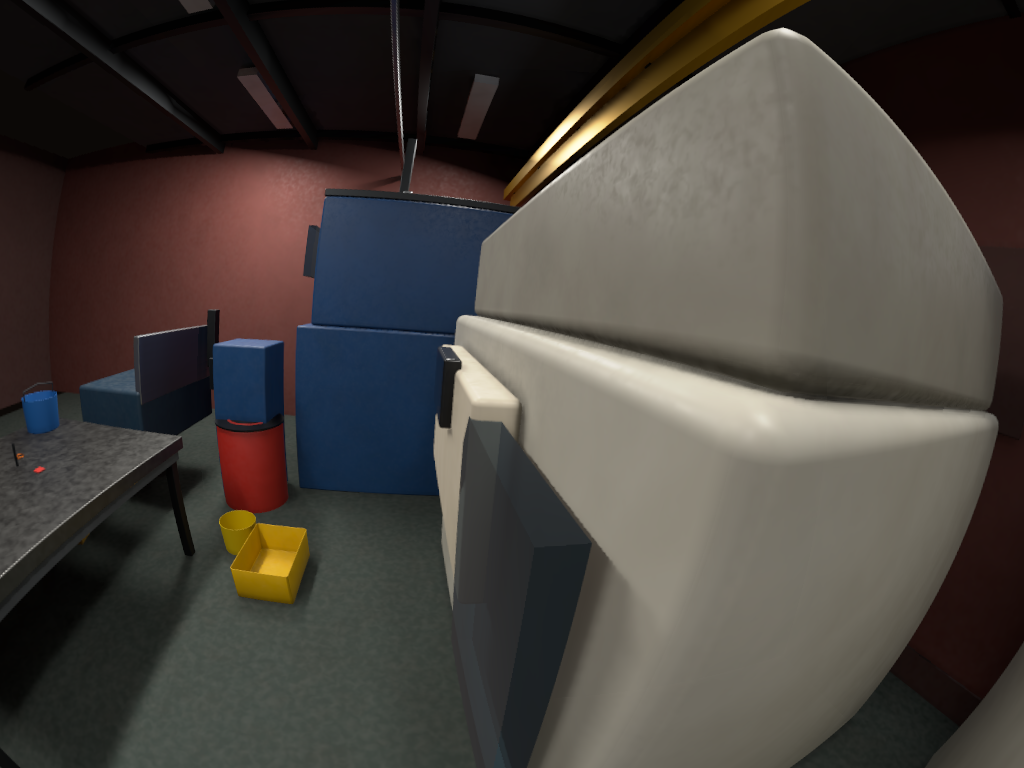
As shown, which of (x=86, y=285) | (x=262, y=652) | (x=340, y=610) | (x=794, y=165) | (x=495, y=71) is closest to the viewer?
(x=794, y=165)

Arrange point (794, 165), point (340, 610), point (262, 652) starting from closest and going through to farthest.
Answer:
point (794, 165)
point (262, 652)
point (340, 610)

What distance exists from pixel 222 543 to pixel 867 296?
339.5 centimetres

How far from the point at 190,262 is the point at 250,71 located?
3221 mm

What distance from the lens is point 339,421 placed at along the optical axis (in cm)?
327.4

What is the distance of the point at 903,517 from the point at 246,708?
2.328 m

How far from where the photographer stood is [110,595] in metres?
1.294

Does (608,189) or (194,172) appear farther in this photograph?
(194,172)

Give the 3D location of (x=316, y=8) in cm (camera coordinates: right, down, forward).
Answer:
(-149.9, -288.0, 183.8)

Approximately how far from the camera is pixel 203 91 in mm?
2766

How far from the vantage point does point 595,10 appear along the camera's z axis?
2037mm

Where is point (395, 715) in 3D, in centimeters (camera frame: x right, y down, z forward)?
(-52.4, 149.0, 131.6)

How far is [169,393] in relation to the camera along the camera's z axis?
2.432 metres

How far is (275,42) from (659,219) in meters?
4.135

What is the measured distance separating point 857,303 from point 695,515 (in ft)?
1.067

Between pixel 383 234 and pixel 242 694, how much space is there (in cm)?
337.1

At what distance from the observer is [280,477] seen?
291.2 centimetres

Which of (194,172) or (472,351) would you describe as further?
(194,172)

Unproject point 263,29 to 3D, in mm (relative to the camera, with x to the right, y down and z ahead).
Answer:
(-2182, -3112, 2033)

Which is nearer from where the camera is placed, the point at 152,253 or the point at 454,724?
the point at 454,724

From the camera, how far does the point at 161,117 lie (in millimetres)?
3010

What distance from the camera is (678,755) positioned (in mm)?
398

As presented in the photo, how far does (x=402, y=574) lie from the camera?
2404mm
